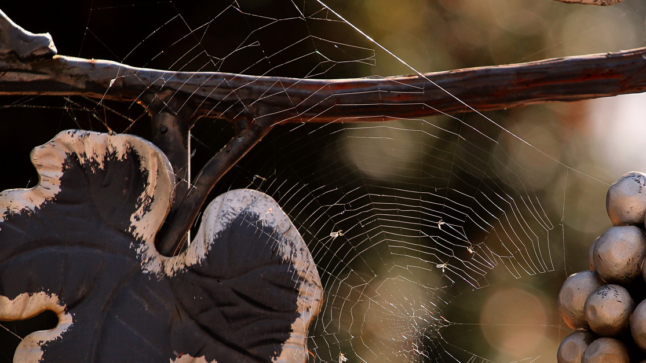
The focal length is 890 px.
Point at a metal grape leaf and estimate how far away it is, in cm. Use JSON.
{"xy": [140, 299], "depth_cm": 28.3}
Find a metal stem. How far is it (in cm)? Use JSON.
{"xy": [205, 187], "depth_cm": 29.8}
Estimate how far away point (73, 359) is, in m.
0.279
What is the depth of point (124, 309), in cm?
28.3
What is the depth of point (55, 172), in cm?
28.4
